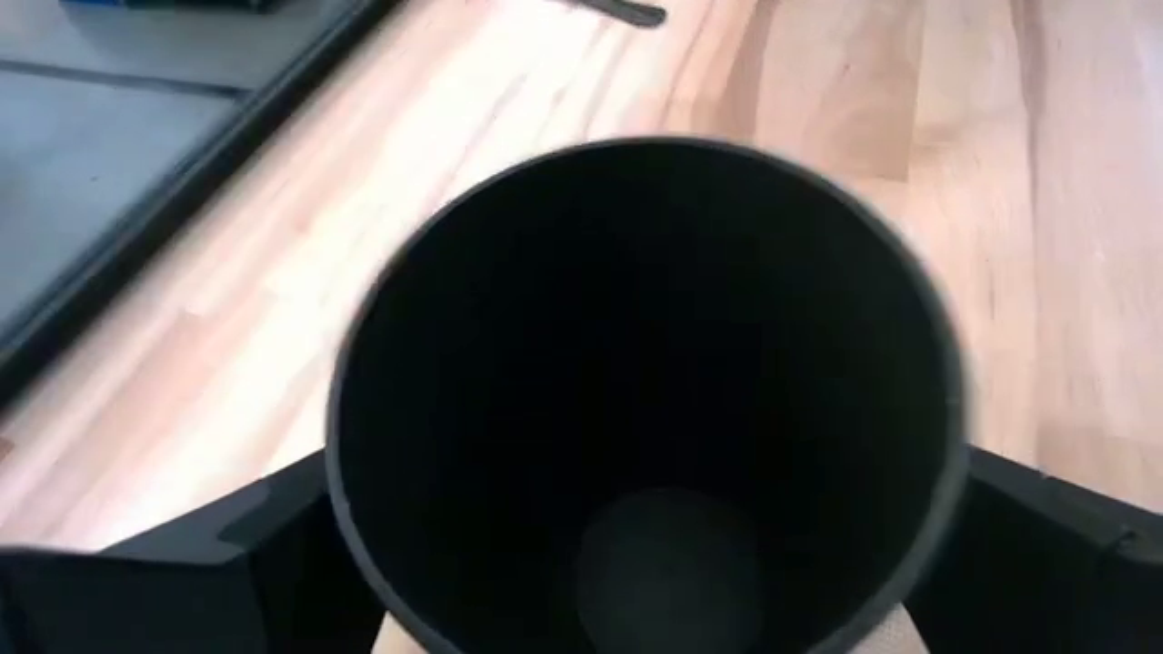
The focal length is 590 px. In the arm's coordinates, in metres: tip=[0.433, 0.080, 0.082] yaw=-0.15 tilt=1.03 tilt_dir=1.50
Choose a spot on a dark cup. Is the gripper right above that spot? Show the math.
Dark cup: pixel (647, 435)
Going straight down, the gripper lands at: (657, 559)
Error right in the picture ≈ 0.001 m
Error up in the picture ≈ 0.022 m
Picture right, in the arm's axes = (cos(yaw), sin(yaw)) = (cos(-0.15), sin(-0.15)) = (0.989, -0.149)
Picture up, in the arm's axes = (-sin(yaw), cos(yaw)) = (0.149, 0.989)
Move = error right * picture right + error up * picture up = 0.001 * (0.989, -0.149) + 0.022 * (0.149, 0.989) = (0.004, 0.022) m
Target = tip + move = (0.433, 0.080) + (0.004, 0.022) = (0.437, 0.102) m
Distance to move = sqrt(0.004^2 + 0.022^2) = 0.022 m
Lined up (within 0.02 m)? 0.022 >= 0.02, so no
